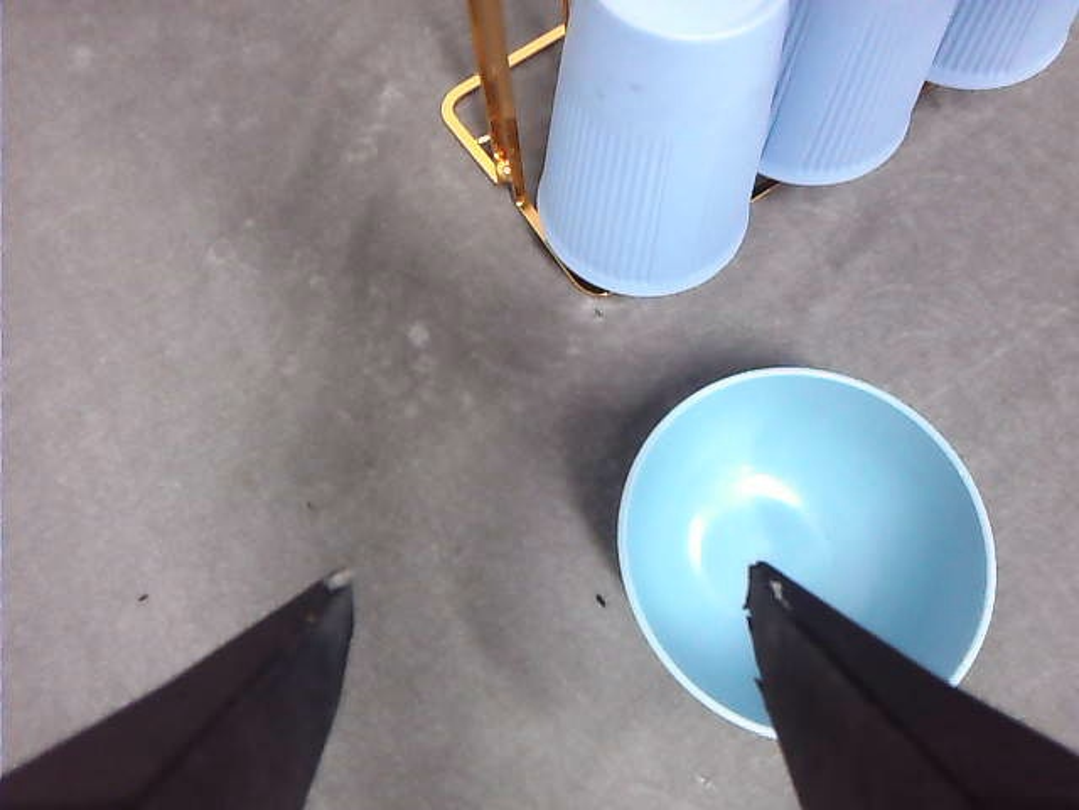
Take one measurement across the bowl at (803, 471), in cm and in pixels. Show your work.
Physical size ≈ 11.9 cm
Edge pixels: (628, 591), (977, 491)
Size in the image = sqrt((977 - 628)^2 + (591 - 491)^2) = 363 px
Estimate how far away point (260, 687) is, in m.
0.091
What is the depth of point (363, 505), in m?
0.321
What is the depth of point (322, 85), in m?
0.386
